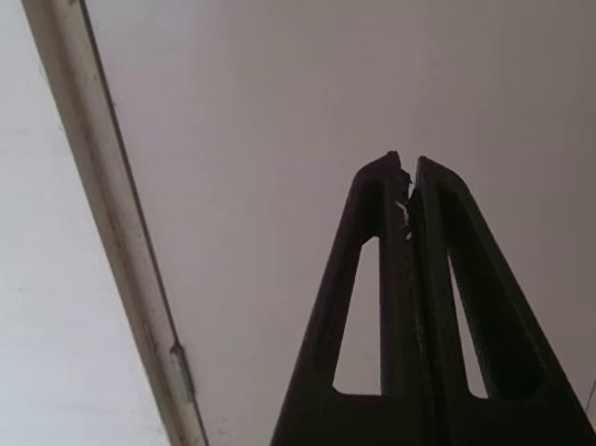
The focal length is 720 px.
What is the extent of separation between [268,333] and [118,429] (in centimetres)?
25.4

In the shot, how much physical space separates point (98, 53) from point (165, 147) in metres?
0.102

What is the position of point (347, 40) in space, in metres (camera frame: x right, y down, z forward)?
(0.041, -0.148, 0.574)

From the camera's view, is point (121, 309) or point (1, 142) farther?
point (121, 309)

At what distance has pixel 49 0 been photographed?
56.0cm

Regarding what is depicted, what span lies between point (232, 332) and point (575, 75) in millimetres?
465

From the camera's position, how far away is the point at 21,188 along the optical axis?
656 mm

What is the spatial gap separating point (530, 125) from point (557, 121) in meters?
0.024

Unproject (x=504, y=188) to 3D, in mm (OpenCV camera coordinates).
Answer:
(197, -34, 669)

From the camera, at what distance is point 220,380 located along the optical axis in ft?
2.935

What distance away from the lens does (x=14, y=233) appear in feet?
2.279

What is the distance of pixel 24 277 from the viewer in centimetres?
73.5

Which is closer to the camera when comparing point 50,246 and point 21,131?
point 21,131

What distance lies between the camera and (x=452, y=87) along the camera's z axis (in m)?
0.598

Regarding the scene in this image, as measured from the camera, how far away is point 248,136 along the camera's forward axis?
64.0cm

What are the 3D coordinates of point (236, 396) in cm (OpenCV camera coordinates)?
(-7.6, 21.9, 91.6)

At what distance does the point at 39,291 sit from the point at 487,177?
463 millimetres

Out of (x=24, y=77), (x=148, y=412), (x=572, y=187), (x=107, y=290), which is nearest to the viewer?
(x=24, y=77)

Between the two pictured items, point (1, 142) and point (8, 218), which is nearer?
point (1, 142)

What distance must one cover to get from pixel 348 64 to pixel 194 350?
0.420m

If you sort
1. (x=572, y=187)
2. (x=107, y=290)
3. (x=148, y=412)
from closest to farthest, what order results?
(x=572, y=187) < (x=107, y=290) < (x=148, y=412)

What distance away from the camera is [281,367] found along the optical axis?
86.4 cm

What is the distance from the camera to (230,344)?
845mm
